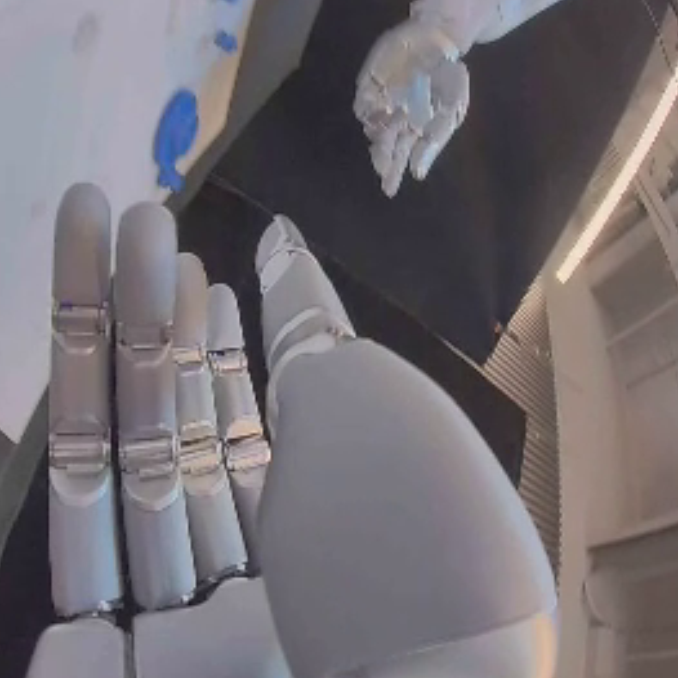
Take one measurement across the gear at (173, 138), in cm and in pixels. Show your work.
Actual size: about 7.6 cm
Edges: (160, 184), (188, 90)
Size in pixels = sqrt((188 - 160)^2 + (184 - 90)^2) = 98 px
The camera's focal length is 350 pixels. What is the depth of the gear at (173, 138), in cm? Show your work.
Distance = focal length * actual size / size in pixels = 350 * 7.6 / 98 = 27.1 cm
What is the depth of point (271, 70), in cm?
53.3
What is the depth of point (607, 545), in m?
1.526
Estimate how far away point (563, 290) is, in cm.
204.3
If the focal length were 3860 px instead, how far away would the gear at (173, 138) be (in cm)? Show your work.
Distance = focal length * actual size / size in pixels = 3860 * 7.6 / 98 = 299.3 cm
